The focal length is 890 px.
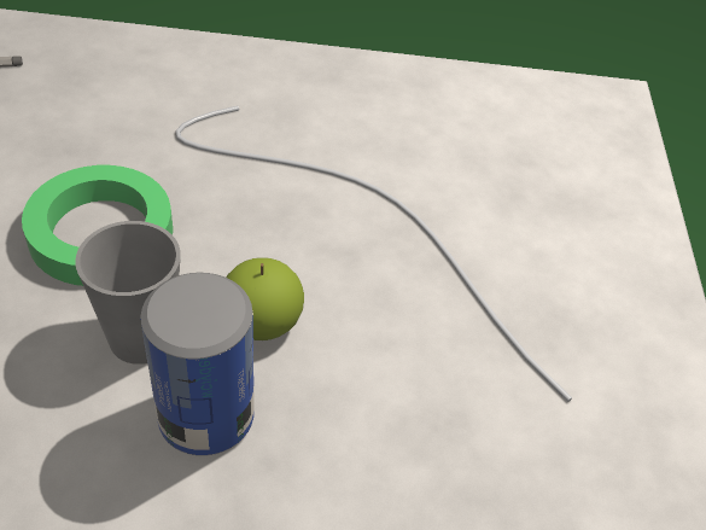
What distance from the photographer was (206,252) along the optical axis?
739 millimetres

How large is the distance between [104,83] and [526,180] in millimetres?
414

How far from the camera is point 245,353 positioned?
1.823ft

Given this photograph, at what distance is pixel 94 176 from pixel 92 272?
0.150 m

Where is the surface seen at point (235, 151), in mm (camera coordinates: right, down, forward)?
(-106, -103, 815)

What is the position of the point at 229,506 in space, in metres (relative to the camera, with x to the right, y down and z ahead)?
(-0.081, 0.159, 0.594)

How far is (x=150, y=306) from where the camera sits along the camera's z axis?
54.5 centimetres

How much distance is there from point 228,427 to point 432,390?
0.517 feet

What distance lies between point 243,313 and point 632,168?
472 mm

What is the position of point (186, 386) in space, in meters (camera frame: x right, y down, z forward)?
(-0.101, 0.074, 0.550)

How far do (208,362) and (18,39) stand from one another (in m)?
0.527

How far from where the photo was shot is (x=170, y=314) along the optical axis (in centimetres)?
54.2

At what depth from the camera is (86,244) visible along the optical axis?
61.5 centimetres

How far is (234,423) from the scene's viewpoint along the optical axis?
1.963 feet

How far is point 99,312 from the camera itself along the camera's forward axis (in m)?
0.616

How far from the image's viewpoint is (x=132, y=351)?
2.126 feet

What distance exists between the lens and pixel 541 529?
1.957 feet
